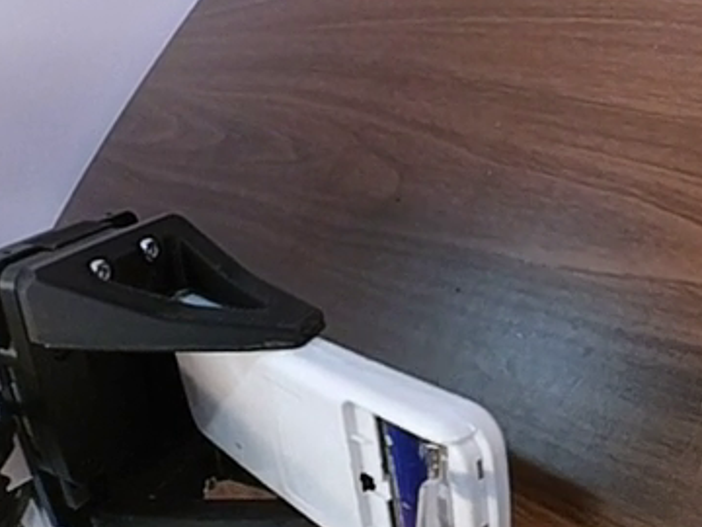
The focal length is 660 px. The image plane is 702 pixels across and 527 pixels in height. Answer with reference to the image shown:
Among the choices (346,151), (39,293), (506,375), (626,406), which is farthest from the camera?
(346,151)

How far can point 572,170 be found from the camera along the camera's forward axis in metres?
0.245

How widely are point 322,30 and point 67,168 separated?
0.368 m

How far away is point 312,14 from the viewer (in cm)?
45.4

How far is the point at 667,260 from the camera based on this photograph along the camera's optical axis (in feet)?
0.663

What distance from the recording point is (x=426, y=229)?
0.283 m

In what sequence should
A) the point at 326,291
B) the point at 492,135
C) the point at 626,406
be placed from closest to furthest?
1. the point at 626,406
2. the point at 492,135
3. the point at 326,291

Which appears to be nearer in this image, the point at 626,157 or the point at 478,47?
the point at 626,157

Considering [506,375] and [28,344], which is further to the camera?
[506,375]

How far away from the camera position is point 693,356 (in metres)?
0.183

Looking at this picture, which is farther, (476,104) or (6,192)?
(6,192)

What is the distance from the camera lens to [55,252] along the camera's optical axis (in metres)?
0.180

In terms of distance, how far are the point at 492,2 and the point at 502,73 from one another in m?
0.057

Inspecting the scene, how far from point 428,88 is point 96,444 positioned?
22.9 centimetres

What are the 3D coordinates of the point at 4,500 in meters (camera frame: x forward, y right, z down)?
(0.158, -0.096, 0.064)

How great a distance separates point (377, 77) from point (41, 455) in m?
0.263

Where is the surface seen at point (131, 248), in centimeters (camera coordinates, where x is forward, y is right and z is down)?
(19.0, -6.5, -0.4)

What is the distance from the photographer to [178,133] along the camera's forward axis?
509mm

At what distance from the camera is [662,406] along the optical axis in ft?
0.599

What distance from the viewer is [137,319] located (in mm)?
162

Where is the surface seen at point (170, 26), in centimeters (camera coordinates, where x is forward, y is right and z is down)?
(69.4, -20.6, -26.3)

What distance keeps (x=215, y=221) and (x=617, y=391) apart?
0.907 feet

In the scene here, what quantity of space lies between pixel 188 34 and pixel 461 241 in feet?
1.526
